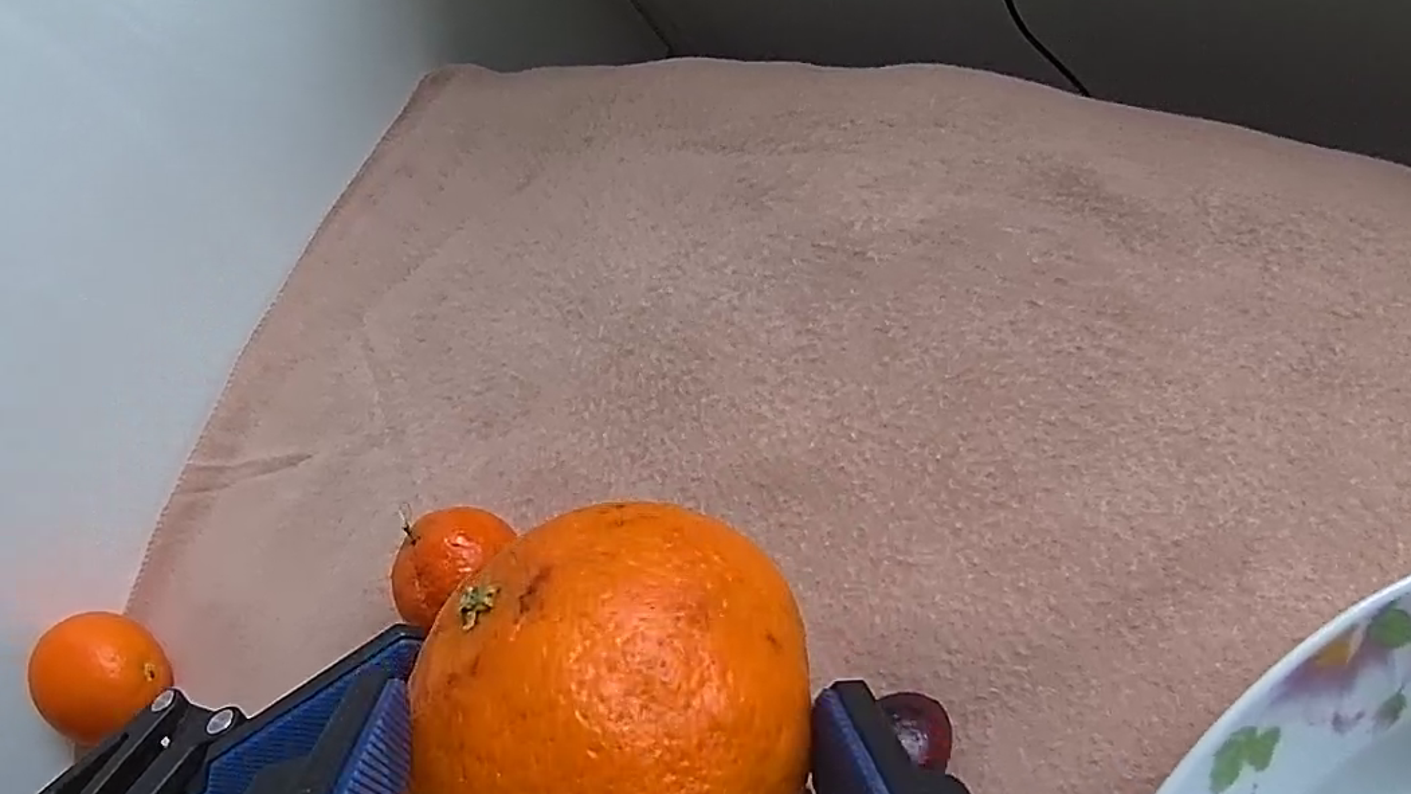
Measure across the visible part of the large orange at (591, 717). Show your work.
Actual size ≈ 5.8 cm
Edges: (411, 715), (808, 720)
Size in the image = √((808 - 411)² + (720 - 715)²) = 397 px
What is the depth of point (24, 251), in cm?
28.9
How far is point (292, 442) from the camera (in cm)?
34.3
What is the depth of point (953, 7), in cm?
32.3
